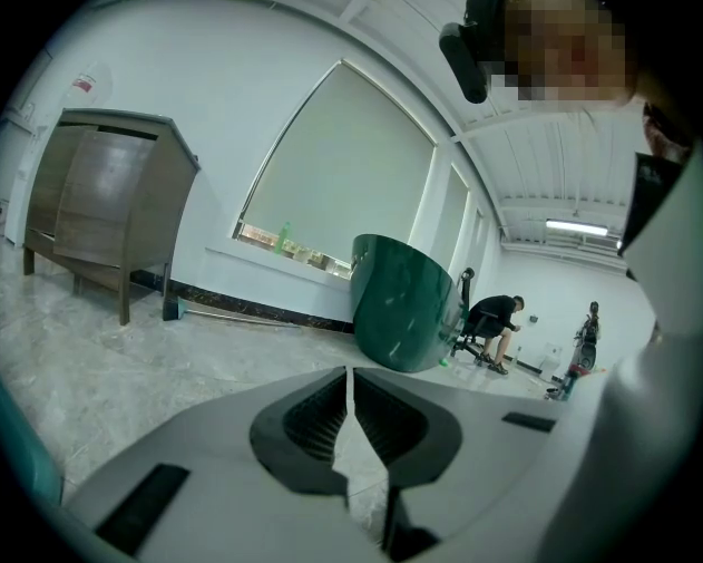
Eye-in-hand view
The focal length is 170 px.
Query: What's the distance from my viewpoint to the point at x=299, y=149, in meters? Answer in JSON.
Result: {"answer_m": 1.083}
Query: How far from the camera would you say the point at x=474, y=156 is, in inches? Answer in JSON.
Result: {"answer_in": 72.5}
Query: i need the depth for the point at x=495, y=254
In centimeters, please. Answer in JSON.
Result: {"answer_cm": 312.5}
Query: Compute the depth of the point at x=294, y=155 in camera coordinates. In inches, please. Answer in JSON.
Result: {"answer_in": 42.5}
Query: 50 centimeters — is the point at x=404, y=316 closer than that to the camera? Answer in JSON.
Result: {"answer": false}
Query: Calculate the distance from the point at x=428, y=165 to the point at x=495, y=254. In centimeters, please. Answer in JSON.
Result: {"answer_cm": 275.8}
